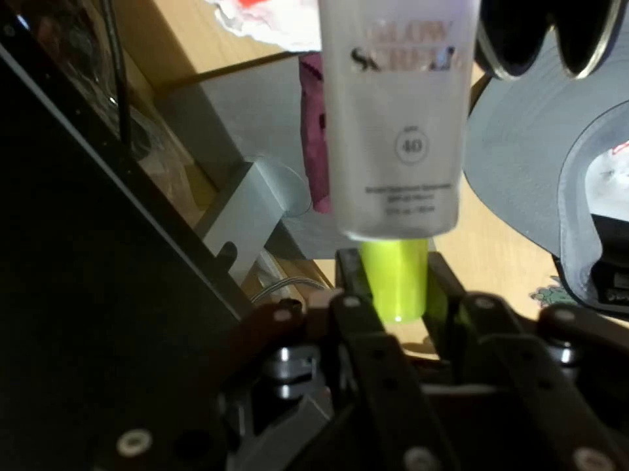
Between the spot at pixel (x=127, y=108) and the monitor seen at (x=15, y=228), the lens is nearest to the monitor seen at (x=15, y=228).
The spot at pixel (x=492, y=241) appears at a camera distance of four hundred forty-eight millimetres.
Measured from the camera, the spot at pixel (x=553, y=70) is two hundred ninety-two millimetres away.
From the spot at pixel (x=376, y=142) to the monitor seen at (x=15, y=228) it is one hundred seventy-four millimetres.
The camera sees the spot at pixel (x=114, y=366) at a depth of two hundred seventy-two millimetres.
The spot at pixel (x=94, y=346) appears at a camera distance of two hundred sixty-one millimetres.
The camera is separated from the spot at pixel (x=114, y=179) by two hundred twenty-eight millimetres.
